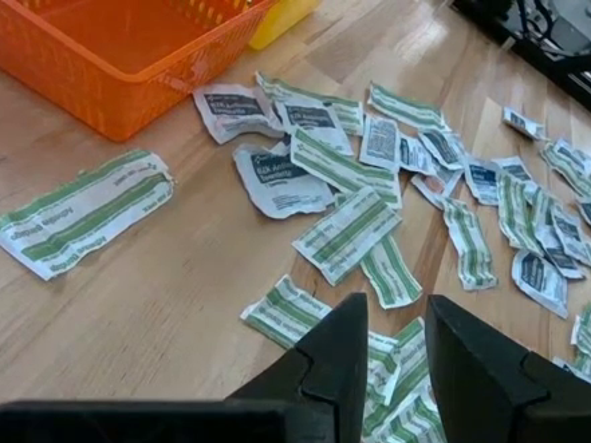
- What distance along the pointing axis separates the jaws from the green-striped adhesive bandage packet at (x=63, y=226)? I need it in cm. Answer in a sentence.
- For the fingertips to be even with the green-striped adhesive bandage packet at (x=63, y=226), the arm must advance 9.1 cm.
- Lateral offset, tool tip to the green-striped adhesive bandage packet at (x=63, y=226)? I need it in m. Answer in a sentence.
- With respect to the gripper tips, the lateral displacement of the green-striped adhesive bandage packet at (x=63, y=226) is 0.144 m to the left.
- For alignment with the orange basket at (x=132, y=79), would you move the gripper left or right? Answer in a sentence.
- In this image, the orange basket at (x=132, y=79) sits on the gripper's left.
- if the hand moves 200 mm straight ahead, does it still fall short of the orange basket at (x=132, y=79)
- No.
